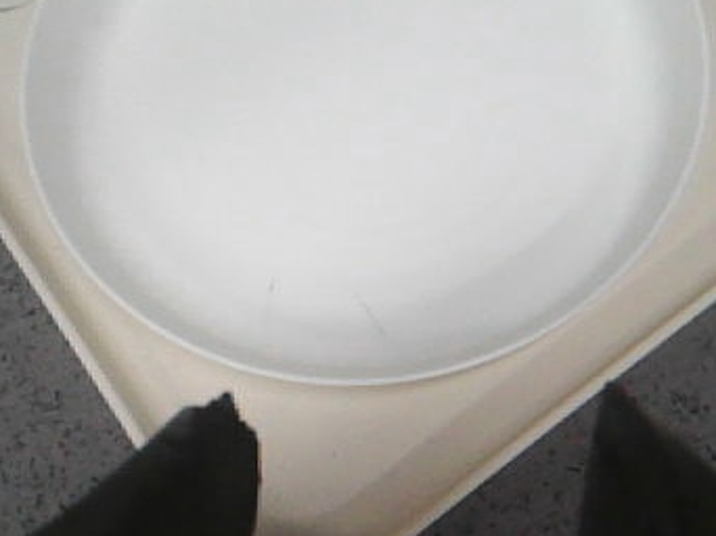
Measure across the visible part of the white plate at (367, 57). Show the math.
Real size: about 18.4 cm
Opposite edges: (26, 86), (706, 86)
Apparent size = 706 - 26 = 680 px
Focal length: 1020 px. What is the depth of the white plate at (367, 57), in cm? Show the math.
Distance from the camera = focal length * real size / apparent size = 1020 * 18.4 / 680 = 27.6 cm
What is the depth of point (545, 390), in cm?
26.0
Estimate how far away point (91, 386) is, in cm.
26.8
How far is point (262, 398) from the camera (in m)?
0.262
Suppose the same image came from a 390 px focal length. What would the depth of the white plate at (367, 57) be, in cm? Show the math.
Distance from the camera = focal length * real size / apparent size = 390 * 18.4 / 680 = 10.6 cm
